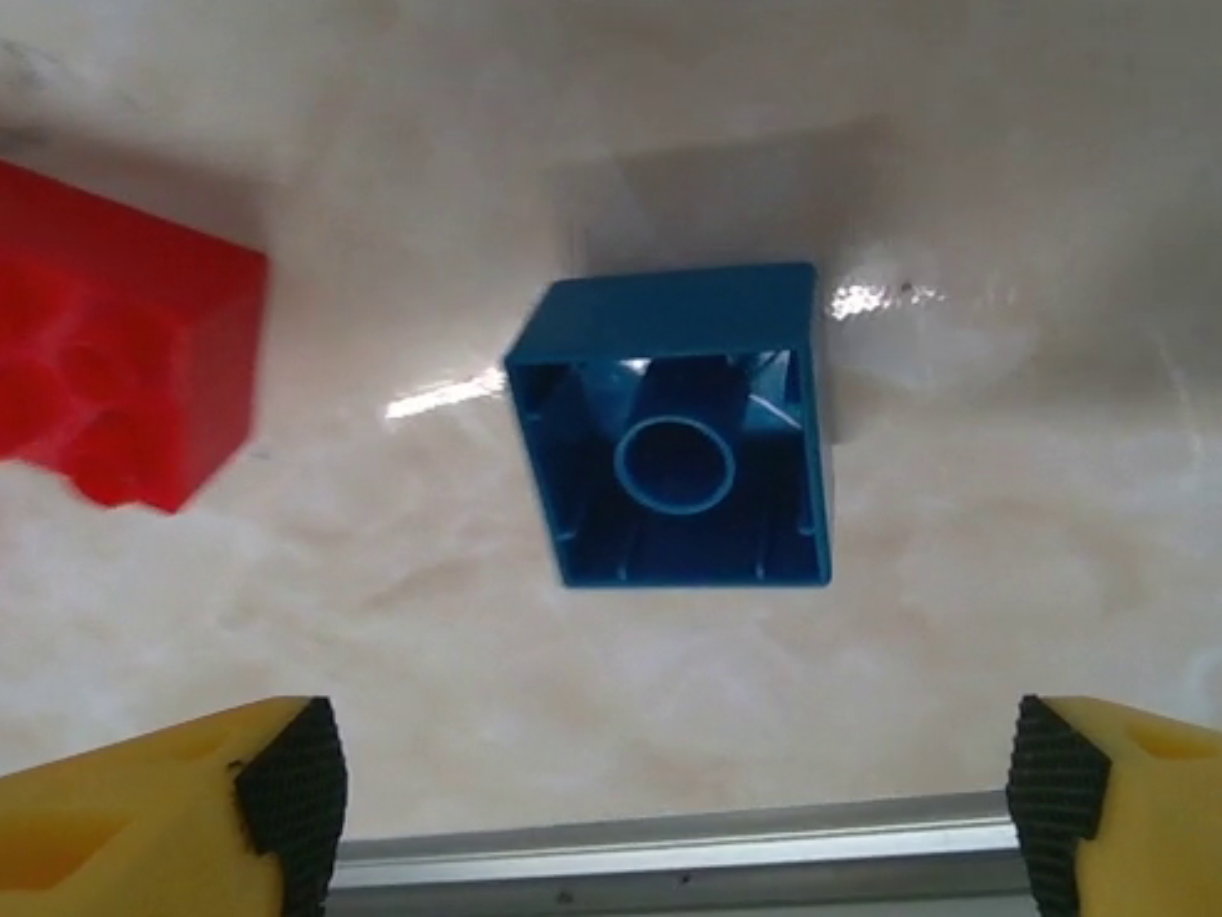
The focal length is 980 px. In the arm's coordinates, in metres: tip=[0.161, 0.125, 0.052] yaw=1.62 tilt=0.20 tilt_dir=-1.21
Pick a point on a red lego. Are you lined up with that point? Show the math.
Red lego: at (73, 334)
Spot straight below the gripper: (713, 595)
Gap right in the picture ≈ -0.076 m
Gap up in the picture ≈ 0.026 m
Picture right, in the arm's axes = (cos(yaw), sin(yaw)) = (cos(1.62), sin(1.62)) = (-0.049, 0.999)
Picture up, in the arm's axes = (-sin(yaw), cos(yaw)) = (-0.999, -0.049)
Move = gap right × picture right + gap up × picture up = -0.076 × (-0.049, 0.999) + 0.026 × (-0.999, -0.049) = (-0.022, -0.077) m
Target = tip + move = (0.161, 0.125) + (-0.022, -0.077) = (0.139, 0.048) m
Length of the move = √((-0.022)² + (-0.077)²) = 0.080 m
Lined up (within 0.02 m)? 0.080 ≥ 0.02, so no
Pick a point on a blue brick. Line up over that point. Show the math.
Blue brick: at (664, 388)
Spot straight below the gripper: (713, 595)
Gap right in the picture ≈ -0.007 m
Gap up in the picture ≈ 0.022 m
Picture right, in the arm's axes = (cos(yaw), sin(yaw)) = (cos(1.62), sin(1.62)) = (-0.049, 0.999)
Picture up, in the arm's axes = (-sin(yaw), cos(yaw)) = (-0.999, -0.049)
Move = gap right × picture right + gap up × picture up = -0.007 × (-0.049, 0.999) + 0.022 × (-0.999, -0.049) = (-0.022, -0.008) m
Target = tip + move = (0.161, 0.125) + (-0.022, -0.008) = (0.139, 0.117) m
Length of the move = √((-0.022)² + (-0.008)²) = 0.023 m
Lined up before moving (within 0.02 m)? 0.023 ≥ 0.02, so no
